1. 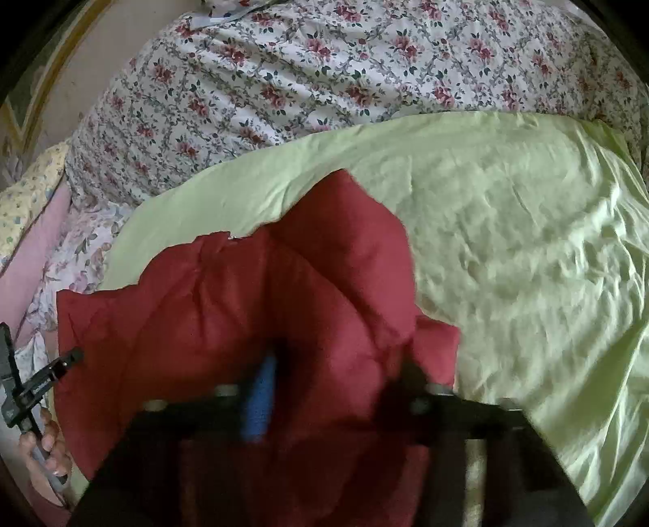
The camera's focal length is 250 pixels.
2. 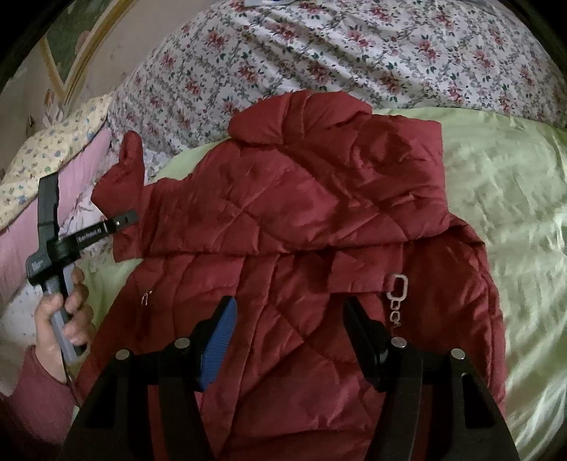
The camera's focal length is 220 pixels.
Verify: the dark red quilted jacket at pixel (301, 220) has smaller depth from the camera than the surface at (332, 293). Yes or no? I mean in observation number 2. No.
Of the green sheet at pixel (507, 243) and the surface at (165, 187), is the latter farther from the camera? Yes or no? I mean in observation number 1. Yes.
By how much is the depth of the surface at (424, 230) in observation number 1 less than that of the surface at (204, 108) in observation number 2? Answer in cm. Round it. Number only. 19
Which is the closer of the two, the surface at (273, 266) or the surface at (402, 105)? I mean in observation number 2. surface at (273, 266)
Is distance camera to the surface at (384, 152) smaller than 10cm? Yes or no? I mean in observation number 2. No.
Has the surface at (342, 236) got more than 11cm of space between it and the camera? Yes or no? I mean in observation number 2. Yes.
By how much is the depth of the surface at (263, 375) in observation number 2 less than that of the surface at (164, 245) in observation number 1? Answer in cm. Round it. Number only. 24
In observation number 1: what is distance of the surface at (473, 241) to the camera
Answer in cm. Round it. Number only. 22
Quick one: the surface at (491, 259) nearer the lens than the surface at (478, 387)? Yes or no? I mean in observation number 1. No.
